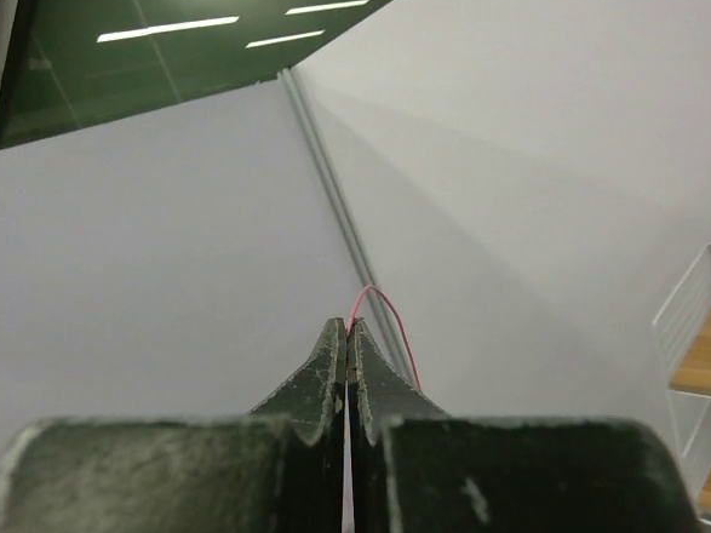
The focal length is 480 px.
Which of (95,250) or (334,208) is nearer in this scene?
(95,250)

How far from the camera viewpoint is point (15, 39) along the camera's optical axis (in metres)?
2.499

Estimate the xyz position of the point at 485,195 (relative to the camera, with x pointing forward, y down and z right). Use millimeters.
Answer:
(836, -125, 228)

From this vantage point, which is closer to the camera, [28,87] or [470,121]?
[470,121]

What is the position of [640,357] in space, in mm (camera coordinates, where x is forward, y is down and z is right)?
(758, 148, 460)

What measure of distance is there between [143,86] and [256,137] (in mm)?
2332

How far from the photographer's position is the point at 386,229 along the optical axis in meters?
1.049

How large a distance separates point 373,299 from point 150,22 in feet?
7.719

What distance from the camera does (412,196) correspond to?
3.135ft

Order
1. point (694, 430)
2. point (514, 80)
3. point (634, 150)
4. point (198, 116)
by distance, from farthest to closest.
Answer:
point (198, 116), point (514, 80), point (634, 150), point (694, 430)

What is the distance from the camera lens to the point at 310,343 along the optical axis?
1.047 m

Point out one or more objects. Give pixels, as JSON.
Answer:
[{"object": "thin red cable", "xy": [393, 308]}]

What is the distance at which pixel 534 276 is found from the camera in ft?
2.746

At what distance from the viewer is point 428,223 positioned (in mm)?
959

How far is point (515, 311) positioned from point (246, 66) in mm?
2812

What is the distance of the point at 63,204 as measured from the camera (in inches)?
29.22

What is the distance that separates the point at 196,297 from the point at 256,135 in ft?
1.156

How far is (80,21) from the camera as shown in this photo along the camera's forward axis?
2466 mm
